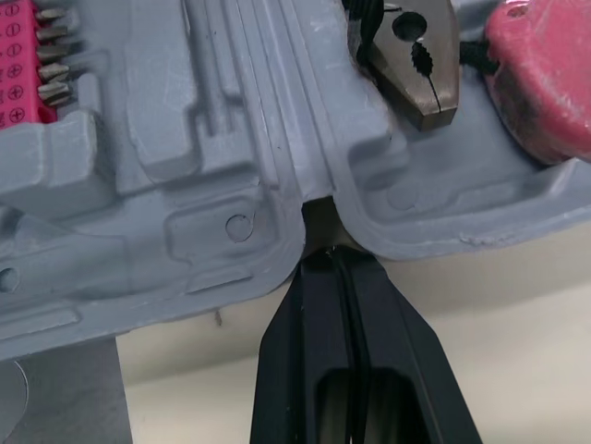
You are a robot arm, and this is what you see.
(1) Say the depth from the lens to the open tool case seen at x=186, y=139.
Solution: 3.9 inches
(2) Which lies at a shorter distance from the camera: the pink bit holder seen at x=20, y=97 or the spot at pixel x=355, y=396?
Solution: The spot at pixel x=355, y=396
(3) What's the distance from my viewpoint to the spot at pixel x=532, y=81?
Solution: 3.5 inches
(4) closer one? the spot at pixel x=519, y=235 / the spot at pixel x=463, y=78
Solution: The spot at pixel x=519, y=235
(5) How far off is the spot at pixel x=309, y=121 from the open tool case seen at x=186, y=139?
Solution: 1.4 inches
